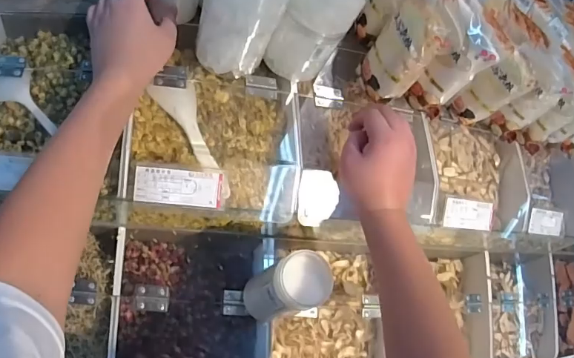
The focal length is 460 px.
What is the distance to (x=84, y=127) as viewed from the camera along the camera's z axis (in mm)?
377

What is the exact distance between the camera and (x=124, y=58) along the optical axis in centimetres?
42.9

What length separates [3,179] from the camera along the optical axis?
414 mm

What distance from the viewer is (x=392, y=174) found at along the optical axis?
50.5cm

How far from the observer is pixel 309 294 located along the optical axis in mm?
482

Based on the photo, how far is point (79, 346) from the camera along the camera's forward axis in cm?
50.8

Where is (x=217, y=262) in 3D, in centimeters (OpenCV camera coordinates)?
(-9.7, 11.7, 63.1)

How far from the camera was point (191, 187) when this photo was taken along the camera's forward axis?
0.48 m

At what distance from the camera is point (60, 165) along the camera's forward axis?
344 millimetres

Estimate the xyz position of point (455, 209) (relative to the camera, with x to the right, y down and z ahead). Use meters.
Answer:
(0.233, 0.038, 0.596)

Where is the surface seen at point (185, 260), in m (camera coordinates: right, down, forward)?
(-0.137, 0.112, 0.607)

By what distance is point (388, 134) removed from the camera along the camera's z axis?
1.627 ft
